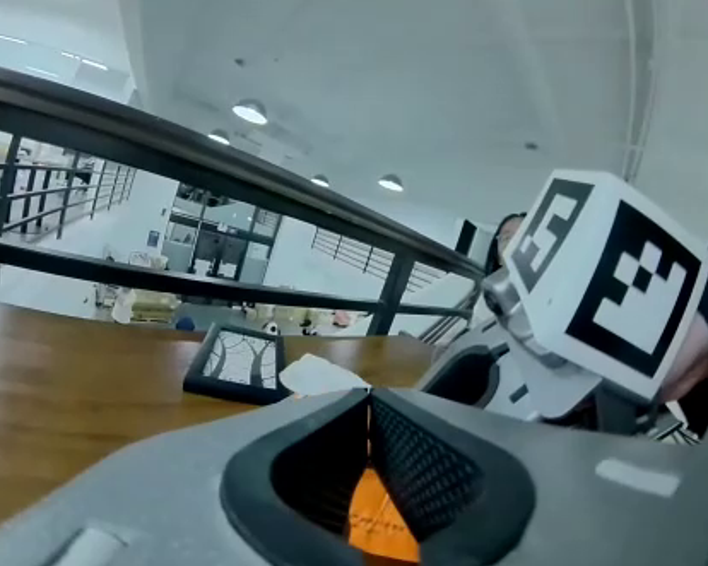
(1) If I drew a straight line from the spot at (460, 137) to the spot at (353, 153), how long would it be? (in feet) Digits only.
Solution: 10.8
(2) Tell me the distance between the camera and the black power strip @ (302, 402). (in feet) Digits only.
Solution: Not found.
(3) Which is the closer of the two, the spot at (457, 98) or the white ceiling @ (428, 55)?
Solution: white ceiling @ (428, 55)
